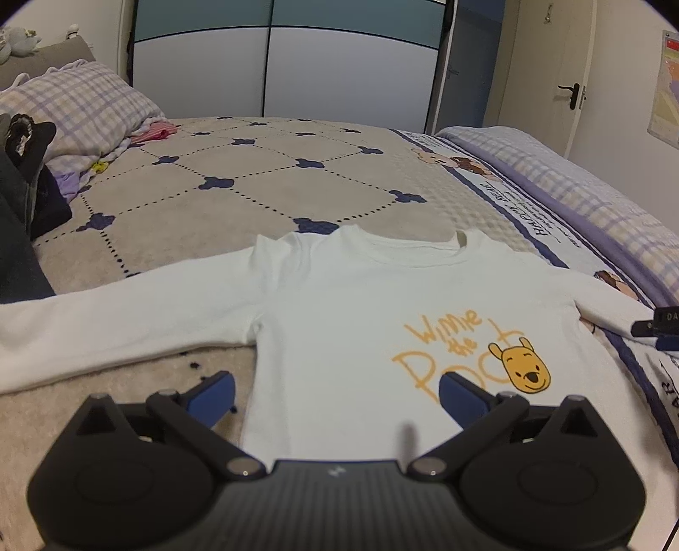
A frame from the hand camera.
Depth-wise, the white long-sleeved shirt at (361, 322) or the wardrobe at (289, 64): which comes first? The white long-sleeved shirt, I think.
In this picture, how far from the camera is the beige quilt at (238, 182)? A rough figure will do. 18 in, roughly.
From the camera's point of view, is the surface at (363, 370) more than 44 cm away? no
